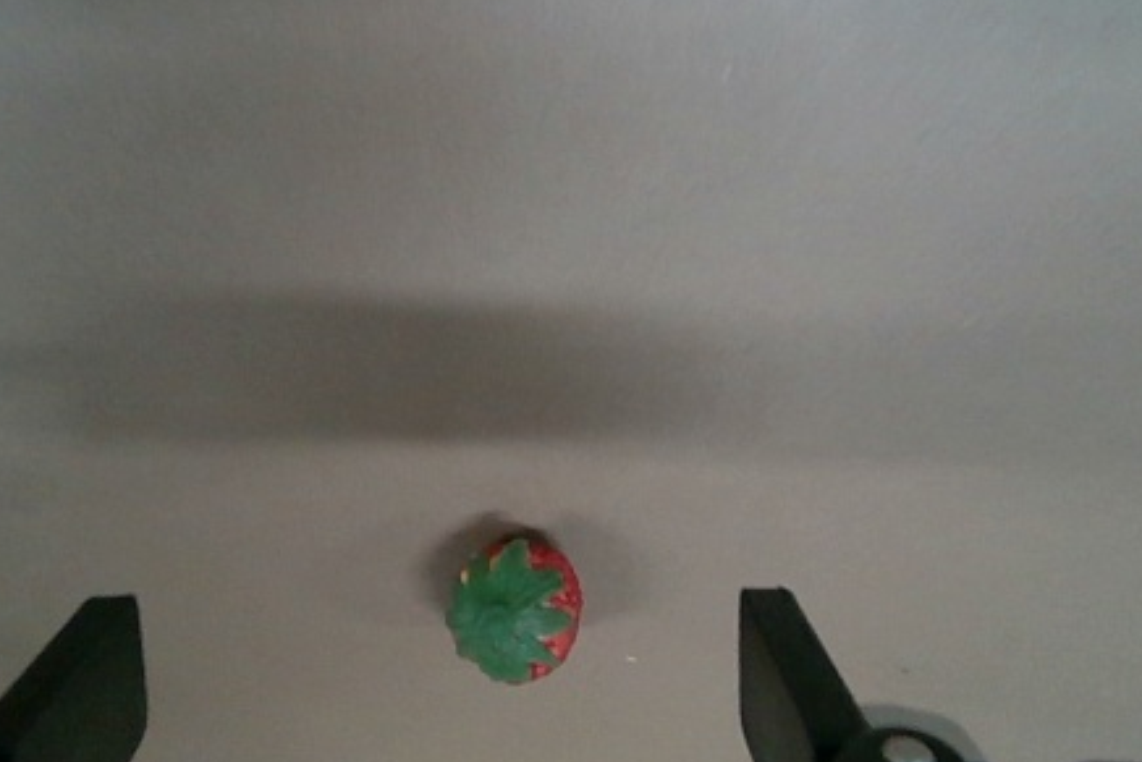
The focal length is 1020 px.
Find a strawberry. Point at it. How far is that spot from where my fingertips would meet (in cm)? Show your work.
Where the fingertips would meet: pixel (442, 608), depth ≈ 16.4 cm
Strawberry: pixel (517, 600), depth ≈ 22.3 cm
Ahead = object depth − fingertip depth = 22.3 − 16.4 = 5.9 cm
Right of the fingertips ≈ 1.3 cm
Down from the fingertips ≈ 2.0 cm
Total distance = √(ahead² + right² + down²) = √(5.9² + 1.3² + 2.0²) = 6.4 cm
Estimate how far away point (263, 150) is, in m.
0.206
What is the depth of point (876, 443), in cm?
22.9
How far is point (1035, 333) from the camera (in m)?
0.219
